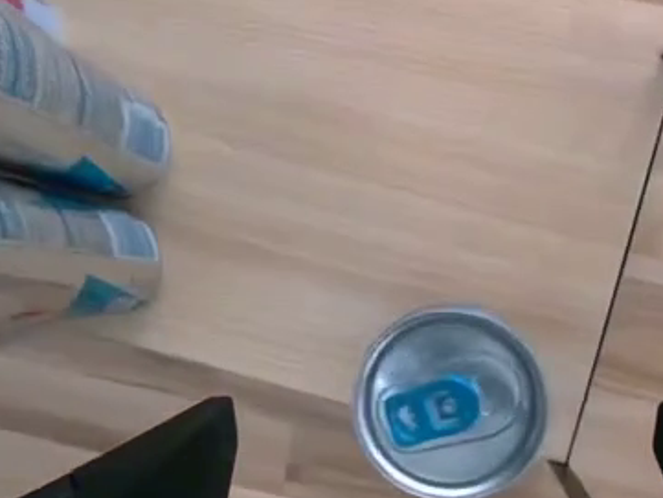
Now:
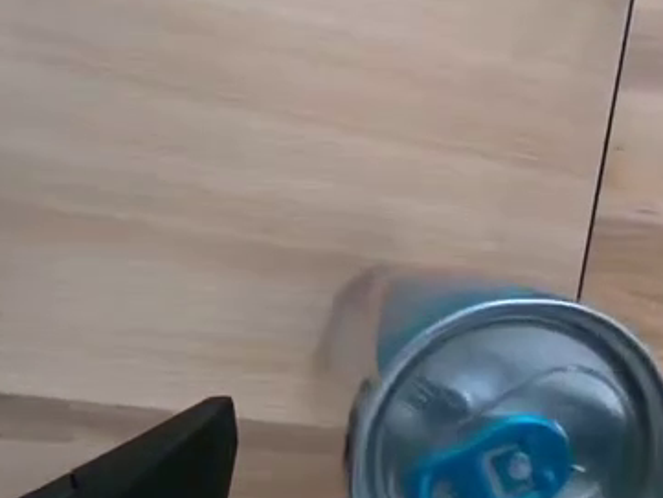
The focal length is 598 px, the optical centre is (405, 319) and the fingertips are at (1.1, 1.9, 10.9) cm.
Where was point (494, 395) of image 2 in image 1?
[444, 358]
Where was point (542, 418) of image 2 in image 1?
[466, 380]
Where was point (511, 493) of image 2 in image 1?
[444, 420]
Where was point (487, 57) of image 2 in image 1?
[541, 151]
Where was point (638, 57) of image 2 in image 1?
out of view
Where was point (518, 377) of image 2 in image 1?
[460, 349]
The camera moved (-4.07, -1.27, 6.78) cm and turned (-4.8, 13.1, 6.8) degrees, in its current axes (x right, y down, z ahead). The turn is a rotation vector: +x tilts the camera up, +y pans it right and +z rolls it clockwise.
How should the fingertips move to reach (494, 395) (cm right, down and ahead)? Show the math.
Match in image 1: (444, 358)
Lens distortion: small
Without the rotation = (444, 358) rotated by (4.8, -13.1, -6.8) degrees = (308, 311)
Shift in x = 308 - 494 = -186 px
Pixels from centre = 308 - 405 = -97 px
Depth = (focal length * move right - pixels from centre * move ahead) / shift = (598 * (-4.07) - (-97) * 6.78) / (-186) = (-2433.86 - (-657.66)) / (-186) = -1776.2 / (-186) = 9.5 cm
Right of the camera = (x - centre x) * depth / focal length = (494 - 405) * 9.5 / 598 = 1.4 cm
Down from the camera = (y - centre y) * depth / focal length = (395 - 319) * 9.5 / 598 = 1.2 cm
Offset = (right, down, depth) - fingertips = (1.4, 1.2, 9.5) - (1.1, 1.9, 10.9) = (0.3, -0.7, -1.4) cm
Between the fingers? maybe
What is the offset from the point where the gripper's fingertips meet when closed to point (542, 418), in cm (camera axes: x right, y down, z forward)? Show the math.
Match in image 1: (466, 380)
Lens distortion: small
Without the rotation = (466, 380) rotated by (4.8, -13.1, -6.8) degrees = (333, 330)
Shift in x = 333 - 542 = -209 px
Pixels from centre = 333 - 405 = -72 px
Depth = (focal length * move right - pixels from centre * move ahead) / shift = (598 * (-4.07) - (-72) * 6.78) / (-209) = (-2433.86 - (-488.16)) / (-209) = -1945.7 / (-209) = 9.3 cm
Right of the camera = (x - centre x) * depth / focal length = (542 - 405) * 9.3 / 598 = 2.1 cm
Down from the camera = (y - centre y) * depth / focal length = (418 - 319) * 9.3 / 598 = 1.5 cm
Offset = (right, down, depth) - fingertips = (2.1, 1.5, 9.3) - (1.1, 1.9, 10.9) = (1.0, -0.4, -1.6) cm
Between the fingers? yes
